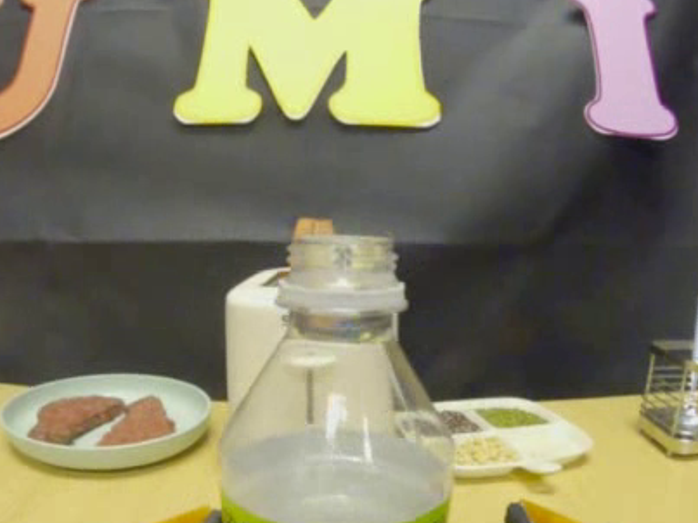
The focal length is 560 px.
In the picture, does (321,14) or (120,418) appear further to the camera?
(321,14)

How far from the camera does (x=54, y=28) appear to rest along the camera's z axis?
0.667 metres

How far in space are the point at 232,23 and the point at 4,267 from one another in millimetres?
486

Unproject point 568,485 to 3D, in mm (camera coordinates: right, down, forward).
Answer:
(174, 202, 384)

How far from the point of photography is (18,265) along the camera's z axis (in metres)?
0.644

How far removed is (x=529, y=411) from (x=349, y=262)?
471 mm

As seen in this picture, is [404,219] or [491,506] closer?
[491,506]

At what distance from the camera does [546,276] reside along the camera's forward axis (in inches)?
27.71

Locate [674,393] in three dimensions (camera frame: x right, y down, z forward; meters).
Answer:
(0.307, 0.140, 0.449)

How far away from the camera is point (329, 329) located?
127mm

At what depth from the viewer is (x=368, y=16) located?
0.711 meters

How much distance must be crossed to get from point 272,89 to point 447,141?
0.240 meters

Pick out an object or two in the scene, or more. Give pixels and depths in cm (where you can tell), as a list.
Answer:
- clear uncapped bottle [338,511]
- white toaster [255,335]: 36.3 cm
- wire holder [693,399]
- plate [104,421]: 48.1 cm
- divided snack tray [510,435]: 46.1 cm

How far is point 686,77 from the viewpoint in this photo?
0.728 meters

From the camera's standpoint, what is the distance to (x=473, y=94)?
0.708m

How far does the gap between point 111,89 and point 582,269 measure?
2.278 ft

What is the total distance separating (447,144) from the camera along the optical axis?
2.299ft
